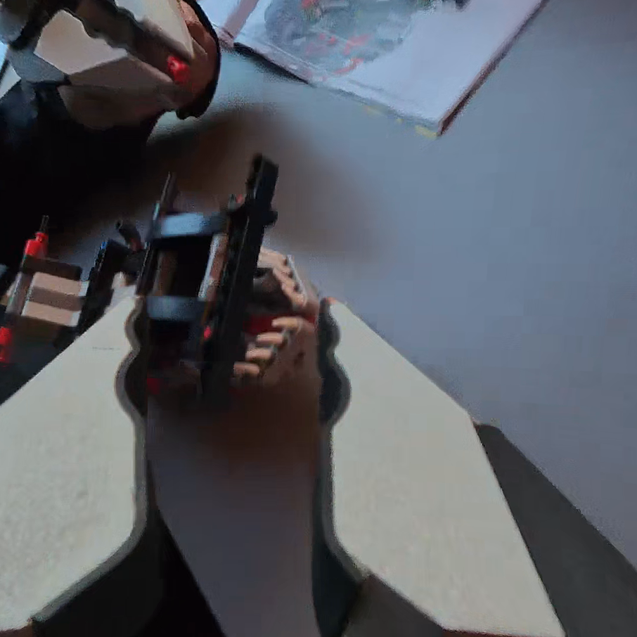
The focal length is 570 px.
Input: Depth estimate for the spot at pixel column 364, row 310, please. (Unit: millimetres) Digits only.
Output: 263
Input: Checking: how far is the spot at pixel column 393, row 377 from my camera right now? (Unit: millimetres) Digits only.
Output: 107
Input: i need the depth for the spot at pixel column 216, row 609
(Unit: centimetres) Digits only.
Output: 24.5
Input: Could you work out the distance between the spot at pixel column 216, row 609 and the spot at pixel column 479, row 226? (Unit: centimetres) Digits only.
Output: 20.3
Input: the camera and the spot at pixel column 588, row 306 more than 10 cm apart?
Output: Yes
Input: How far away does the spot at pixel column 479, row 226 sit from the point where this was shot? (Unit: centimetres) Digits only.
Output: 24.8
